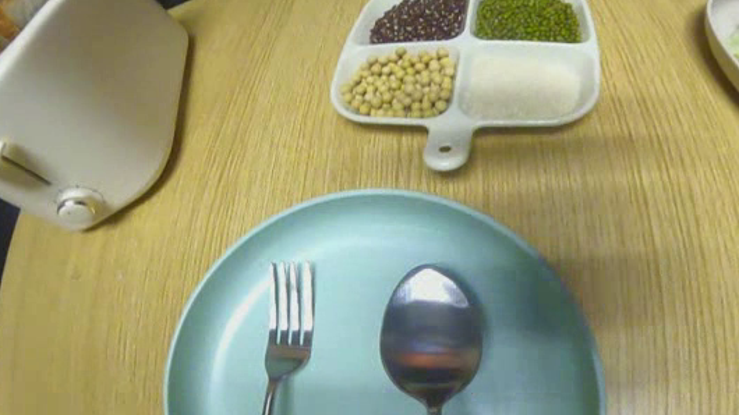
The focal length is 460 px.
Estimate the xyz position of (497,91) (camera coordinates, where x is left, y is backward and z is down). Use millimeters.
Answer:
(-70, -248, -79)

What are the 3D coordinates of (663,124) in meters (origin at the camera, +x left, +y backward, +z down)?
(-0.163, -0.221, -0.063)

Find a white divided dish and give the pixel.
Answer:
[466, 95]

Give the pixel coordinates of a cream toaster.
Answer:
(71, 95)

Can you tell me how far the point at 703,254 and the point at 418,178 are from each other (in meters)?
0.156

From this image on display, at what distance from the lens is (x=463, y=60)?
261 millimetres

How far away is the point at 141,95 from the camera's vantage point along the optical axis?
288 millimetres

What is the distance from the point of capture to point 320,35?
35.1 cm

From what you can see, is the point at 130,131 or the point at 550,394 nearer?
the point at 550,394

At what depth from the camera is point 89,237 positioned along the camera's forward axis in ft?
1.053

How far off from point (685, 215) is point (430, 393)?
0.532 ft

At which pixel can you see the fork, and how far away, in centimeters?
(271, 410), 18.9 centimeters

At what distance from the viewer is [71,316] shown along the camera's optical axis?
292 mm

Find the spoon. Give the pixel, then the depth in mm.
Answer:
[432, 340], 171 mm

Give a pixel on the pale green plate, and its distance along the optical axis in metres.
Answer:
(509,396), 0.171 metres

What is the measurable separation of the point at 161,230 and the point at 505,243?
0.229 meters

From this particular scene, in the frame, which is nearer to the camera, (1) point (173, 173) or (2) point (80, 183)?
(2) point (80, 183)

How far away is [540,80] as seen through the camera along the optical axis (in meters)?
0.246

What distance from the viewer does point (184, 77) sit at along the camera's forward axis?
385mm

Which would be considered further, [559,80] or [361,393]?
[559,80]

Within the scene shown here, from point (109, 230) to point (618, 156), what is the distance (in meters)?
0.350

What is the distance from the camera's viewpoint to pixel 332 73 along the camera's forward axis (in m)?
0.318

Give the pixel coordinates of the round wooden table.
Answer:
[720,326]
